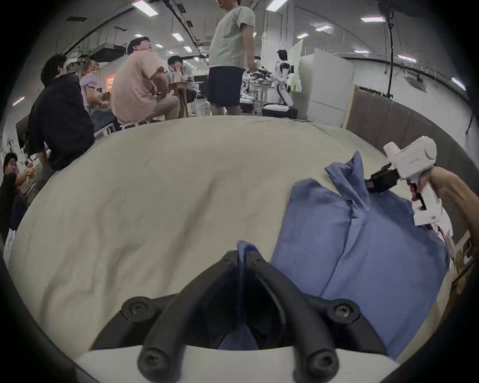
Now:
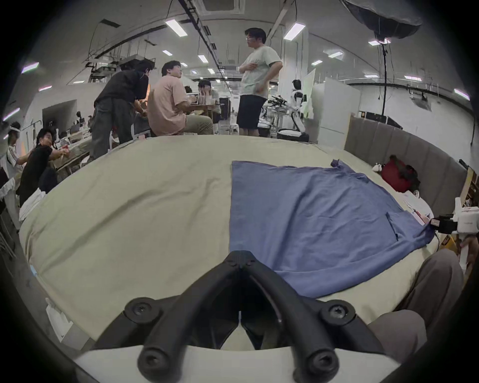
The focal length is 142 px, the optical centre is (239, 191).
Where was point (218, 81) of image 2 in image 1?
[196, 59]
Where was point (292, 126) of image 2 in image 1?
[278, 100]
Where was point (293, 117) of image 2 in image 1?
[278, 90]
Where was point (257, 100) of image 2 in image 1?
[234, 71]
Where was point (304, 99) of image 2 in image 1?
[292, 71]
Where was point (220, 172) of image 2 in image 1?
[141, 222]
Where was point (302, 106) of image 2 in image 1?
[289, 78]
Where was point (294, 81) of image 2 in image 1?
[279, 52]
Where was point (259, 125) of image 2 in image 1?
[241, 100]
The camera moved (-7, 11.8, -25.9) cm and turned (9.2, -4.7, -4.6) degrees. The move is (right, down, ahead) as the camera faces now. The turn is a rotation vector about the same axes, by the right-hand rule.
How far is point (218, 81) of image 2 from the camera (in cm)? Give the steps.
Same point in image 1: (196, 59)
Lens distortion: too large to triangulate
Depth by eye: about 610.7 cm
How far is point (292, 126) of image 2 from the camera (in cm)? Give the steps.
Same point in image 1: (278, 100)
Lens distortion: too large to triangulate
Depth by eye: about 306.4 cm
